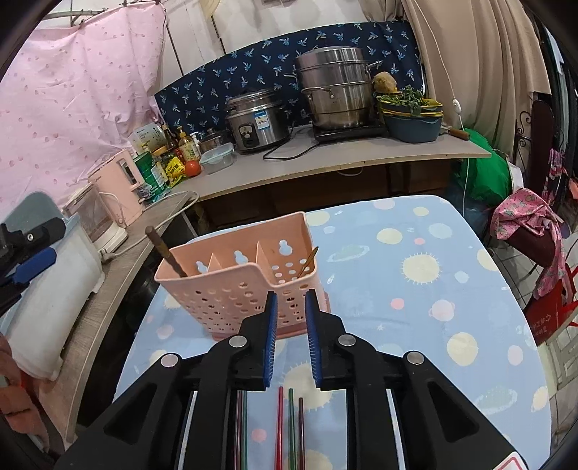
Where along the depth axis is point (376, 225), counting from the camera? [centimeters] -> 40.9
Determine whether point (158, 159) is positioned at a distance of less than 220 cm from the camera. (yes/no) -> yes
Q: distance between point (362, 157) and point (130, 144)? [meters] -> 1.099
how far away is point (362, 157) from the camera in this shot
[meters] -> 0.604
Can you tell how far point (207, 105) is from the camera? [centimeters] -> 99.3
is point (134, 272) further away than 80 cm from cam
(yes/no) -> no
